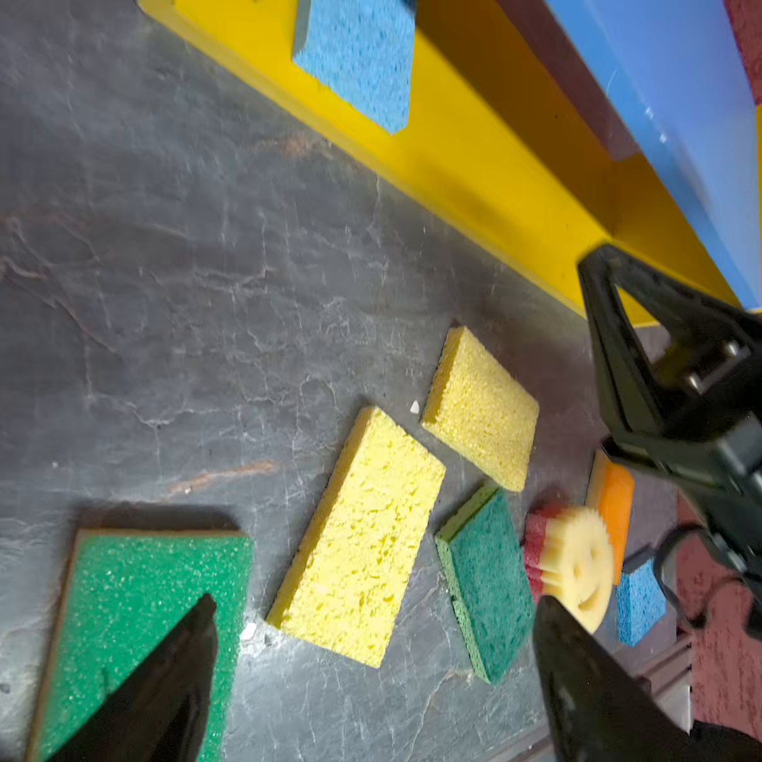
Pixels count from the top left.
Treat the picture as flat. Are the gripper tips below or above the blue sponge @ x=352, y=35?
below
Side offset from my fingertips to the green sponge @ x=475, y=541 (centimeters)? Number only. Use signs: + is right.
+7
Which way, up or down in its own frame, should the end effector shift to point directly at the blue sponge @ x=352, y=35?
up
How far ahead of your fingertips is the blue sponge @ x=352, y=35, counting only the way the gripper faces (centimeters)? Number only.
24
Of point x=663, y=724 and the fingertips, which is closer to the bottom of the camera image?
point x=663, y=724
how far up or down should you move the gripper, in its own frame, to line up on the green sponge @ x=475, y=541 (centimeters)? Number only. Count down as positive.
+15
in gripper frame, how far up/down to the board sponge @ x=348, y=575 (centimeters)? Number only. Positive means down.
+11
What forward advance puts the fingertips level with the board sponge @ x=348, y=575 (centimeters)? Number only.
10
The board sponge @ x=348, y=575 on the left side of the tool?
yes
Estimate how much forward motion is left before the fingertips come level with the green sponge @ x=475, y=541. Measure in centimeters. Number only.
16
